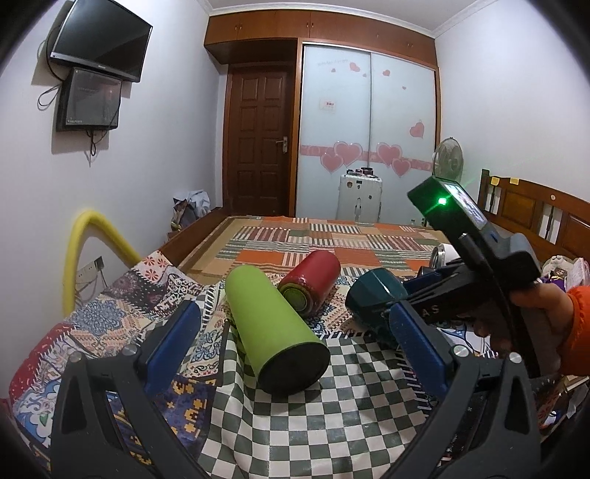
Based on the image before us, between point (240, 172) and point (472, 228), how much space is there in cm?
287.2

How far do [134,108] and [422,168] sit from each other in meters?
2.618

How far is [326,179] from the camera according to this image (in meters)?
2.180

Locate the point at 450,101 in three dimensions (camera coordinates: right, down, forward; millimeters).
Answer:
(1594, -1399, 1603)

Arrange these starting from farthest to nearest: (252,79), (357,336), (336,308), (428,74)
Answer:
(252,79) → (428,74) → (336,308) → (357,336)

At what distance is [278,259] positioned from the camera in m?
0.874

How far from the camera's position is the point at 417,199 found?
0.464 feet

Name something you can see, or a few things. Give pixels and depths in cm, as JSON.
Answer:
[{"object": "green bottle", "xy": [273, 328], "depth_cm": 17.5}]

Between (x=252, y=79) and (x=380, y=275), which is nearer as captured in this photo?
(x=380, y=275)

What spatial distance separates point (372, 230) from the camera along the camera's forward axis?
1.306 metres

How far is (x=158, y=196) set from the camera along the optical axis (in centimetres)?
149.4

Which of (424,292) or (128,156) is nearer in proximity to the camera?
(424,292)

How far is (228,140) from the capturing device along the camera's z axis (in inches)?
102.77

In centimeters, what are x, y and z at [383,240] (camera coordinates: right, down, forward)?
(46.7, 1.3, 114.4)

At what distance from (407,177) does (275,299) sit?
2.337 meters

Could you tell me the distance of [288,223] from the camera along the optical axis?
1332mm

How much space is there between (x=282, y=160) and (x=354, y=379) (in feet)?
8.925

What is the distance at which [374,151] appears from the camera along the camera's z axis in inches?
80.73
